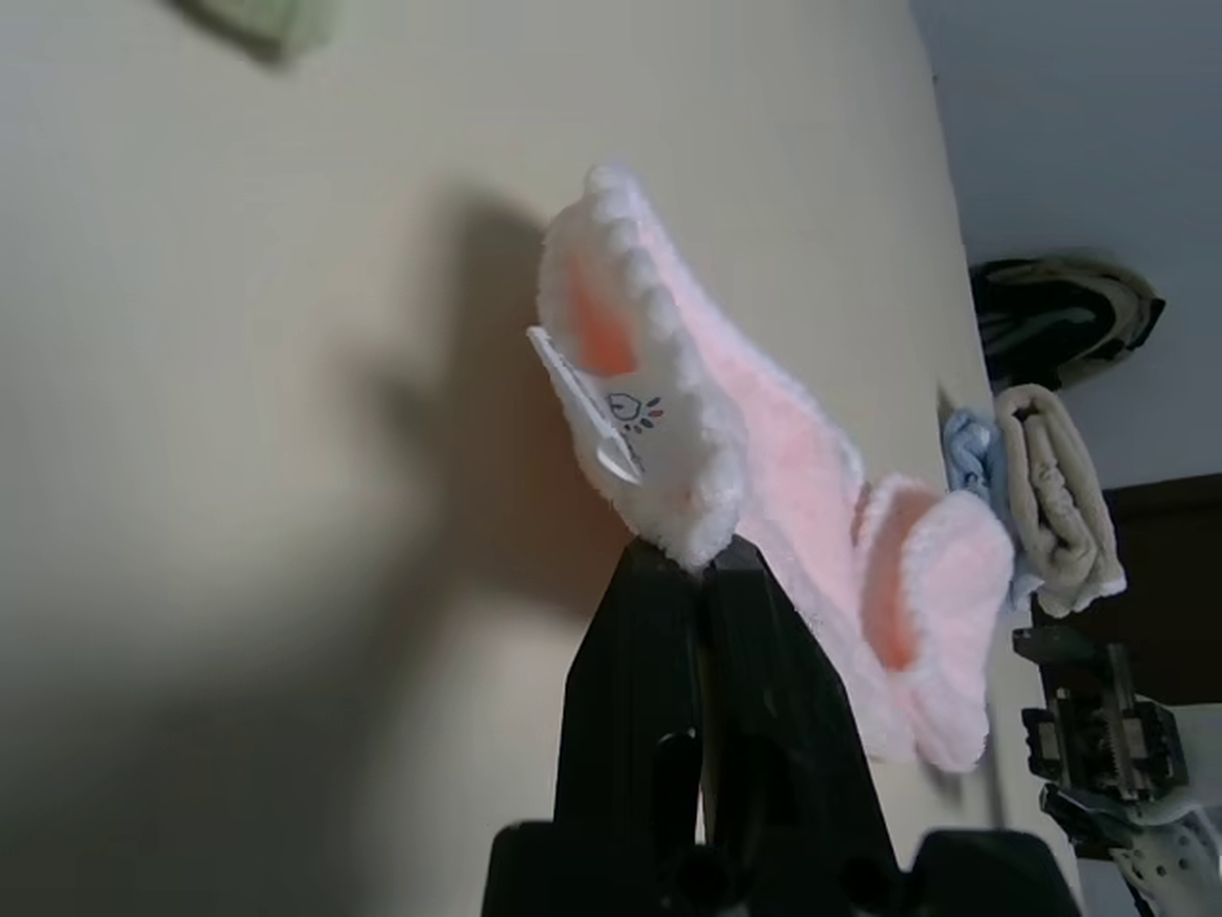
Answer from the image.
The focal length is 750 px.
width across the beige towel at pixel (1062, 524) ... 64 millimetres
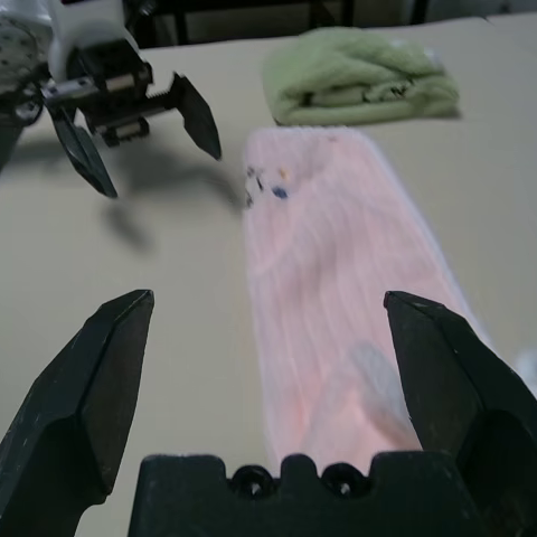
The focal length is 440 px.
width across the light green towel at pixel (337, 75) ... 92 millimetres
